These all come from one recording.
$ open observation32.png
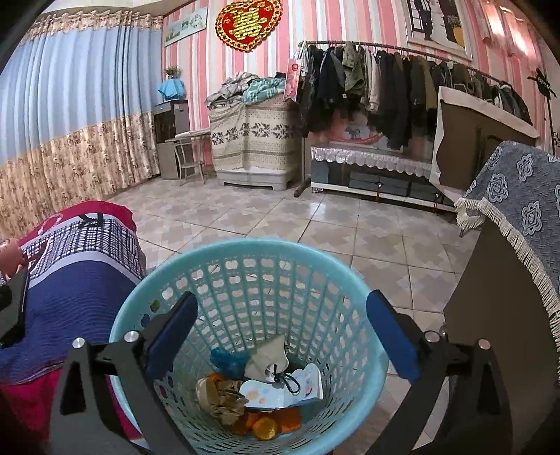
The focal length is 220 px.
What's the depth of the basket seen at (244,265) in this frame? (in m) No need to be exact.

The basket seen at (244,265) sits about 0.28 m away.

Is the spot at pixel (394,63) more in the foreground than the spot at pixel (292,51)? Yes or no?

Yes

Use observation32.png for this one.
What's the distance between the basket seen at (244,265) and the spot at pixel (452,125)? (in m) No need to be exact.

Roughly 1.52 m.

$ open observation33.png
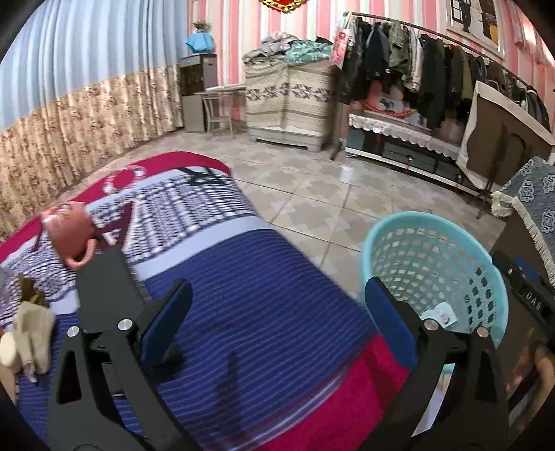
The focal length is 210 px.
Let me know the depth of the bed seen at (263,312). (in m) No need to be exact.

0.17 m from the camera.

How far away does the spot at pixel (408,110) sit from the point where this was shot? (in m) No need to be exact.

Somewhere near 1.58 m.

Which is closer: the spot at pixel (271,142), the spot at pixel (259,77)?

The closer one is the spot at pixel (259,77).

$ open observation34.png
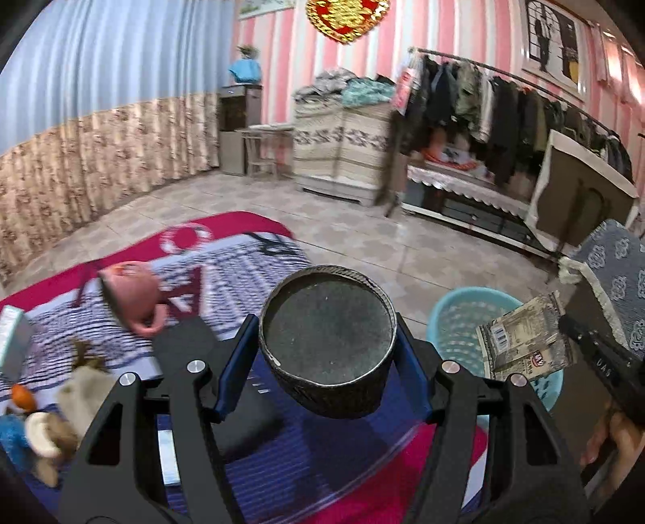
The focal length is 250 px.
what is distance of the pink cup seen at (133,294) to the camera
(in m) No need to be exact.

The depth is 0.22 m.

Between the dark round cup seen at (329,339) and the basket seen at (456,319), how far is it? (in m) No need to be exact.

~0.38 m

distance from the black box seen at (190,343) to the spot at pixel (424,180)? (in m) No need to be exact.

It's about 1.90 m.

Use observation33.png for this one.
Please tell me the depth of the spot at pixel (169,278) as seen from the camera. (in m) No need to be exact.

Estimated at 0.19 m.

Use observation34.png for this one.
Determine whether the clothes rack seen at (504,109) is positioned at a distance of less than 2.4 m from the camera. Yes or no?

Yes

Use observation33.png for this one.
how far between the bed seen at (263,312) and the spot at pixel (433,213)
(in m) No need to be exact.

Best guess: 1.49 m.

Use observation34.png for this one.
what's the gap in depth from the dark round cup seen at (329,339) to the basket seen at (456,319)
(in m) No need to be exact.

by 0.29 m

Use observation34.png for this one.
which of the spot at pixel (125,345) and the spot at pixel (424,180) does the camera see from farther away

My answer is the spot at pixel (424,180).

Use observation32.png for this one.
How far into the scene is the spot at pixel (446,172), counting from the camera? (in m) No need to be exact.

1.11 m or so.

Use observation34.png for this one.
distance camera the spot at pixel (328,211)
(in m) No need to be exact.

About 1.85 m from the camera.

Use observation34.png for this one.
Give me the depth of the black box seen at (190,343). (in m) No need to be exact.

Close to 0.23 m.

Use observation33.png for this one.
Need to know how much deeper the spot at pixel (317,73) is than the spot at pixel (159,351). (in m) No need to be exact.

Roughly 1.35 m farther from the camera.

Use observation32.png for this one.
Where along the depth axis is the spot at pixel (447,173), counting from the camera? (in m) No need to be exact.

About 1.10 m.

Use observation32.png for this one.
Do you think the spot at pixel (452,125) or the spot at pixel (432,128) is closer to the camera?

the spot at pixel (452,125)

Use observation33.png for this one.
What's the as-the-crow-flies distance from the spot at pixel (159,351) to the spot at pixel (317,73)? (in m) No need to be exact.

Looks like 1.87 m.

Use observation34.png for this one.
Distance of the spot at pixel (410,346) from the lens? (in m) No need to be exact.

The camera is 0.08 m from the spot at pixel (410,346).

